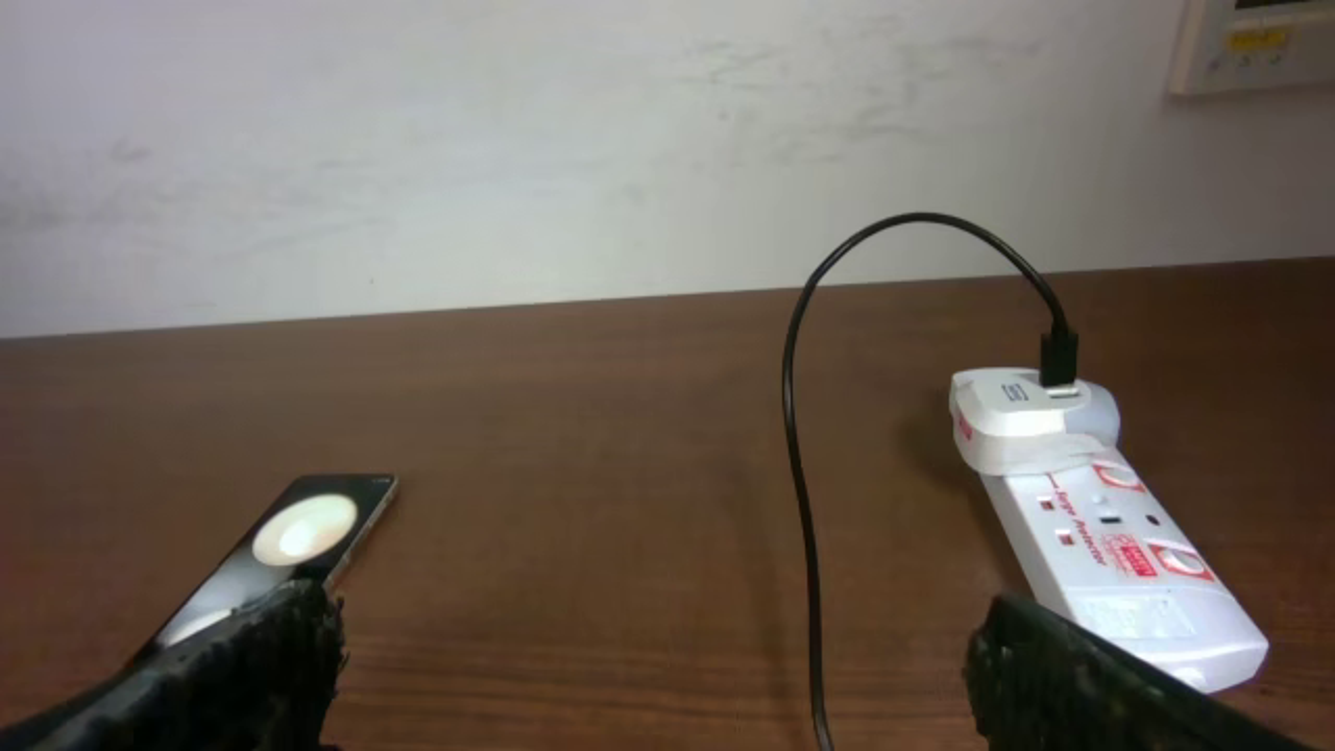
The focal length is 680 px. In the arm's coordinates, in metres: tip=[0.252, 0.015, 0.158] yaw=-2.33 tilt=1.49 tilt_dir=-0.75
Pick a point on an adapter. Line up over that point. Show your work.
Adapter: pixel (1027, 409)
Where the gripper would land: below the picture
Offset right in the picture ≈ 0.160 m
Offset up in the picture ≈ 0.204 m
Picture right, in the arm's axes = (cos(yaw), sin(yaw)) = (cos(-2.33), sin(-2.33)) = (-0.688, -0.725)
Picture up, in the arm's axes = (-sin(yaw), cos(yaw)) = (0.725, -0.688)
Move = offset right × picture right + offset up × picture up = 0.160 × (-0.688, -0.725) + 0.204 × (0.725, -0.688) = (0.038, -0.256) m
New position = tip + move = (0.252, 0.015) + (0.038, -0.256) = (0.290, -0.241) m
Distance to move = √(0.038² + (-0.256)²) = 0.259 m
Lined up before the move (within 0.02 m)? 0.259 ≥ 0.02, so no
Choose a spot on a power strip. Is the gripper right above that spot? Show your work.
Power strip: pixel (1104, 553)
Where the gripper would land: below the picture
Offset right in the picture ≈ 0.166 m
Offset up in the picture ≈ 0.141 m
Picture right, in the arm's axes = (cos(yaw), sin(yaw)) = (cos(-2.33), sin(-2.33)) = (-0.688, -0.725)
Picture up, in the arm's axes = (-sin(yaw), cos(yaw)) = (0.725, -0.688)
Move = offset right × picture right + offset up × picture up = 0.166 × (-0.688, -0.725) + 0.141 × (0.725, -0.688) = (-0.012, -0.217) m
New position = tip + move = (0.252, 0.015) + (-0.012, -0.217) = (0.240, -0.202) m
Distance to move = √((-0.012)² + (-0.217)²) = 0.217 m
Lined up (within 0.02 m)? 0.217 ≥ 0.02, so no
